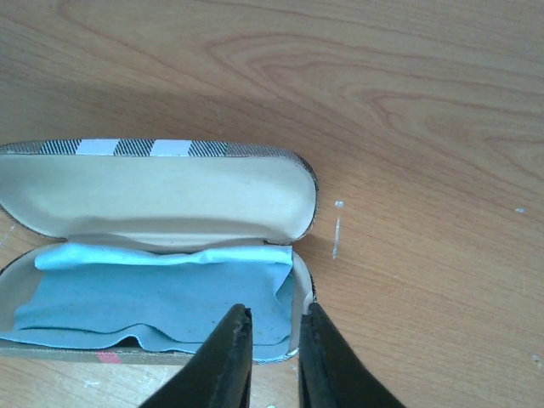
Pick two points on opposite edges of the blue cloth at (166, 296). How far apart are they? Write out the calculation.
Actual span ≈ 13.2 cm
Edges: (38, 288), (290, 304)
Span in pixels = sqrt((290 - 38)^2 + (304 - 288)^2) = 253 px
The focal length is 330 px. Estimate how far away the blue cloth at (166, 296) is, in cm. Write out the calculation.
Distance = focal length * actual span / span in pixels = 330 * 13.2 / 253 = 17.2 cm
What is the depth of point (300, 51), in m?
0.19
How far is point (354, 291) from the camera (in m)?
0.19
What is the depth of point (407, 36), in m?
0.19
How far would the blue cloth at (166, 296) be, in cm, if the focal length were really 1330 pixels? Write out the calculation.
Distance = focal length * actual span / span in pixels = 1330 * 13.2 / 253 = 69.4 cm
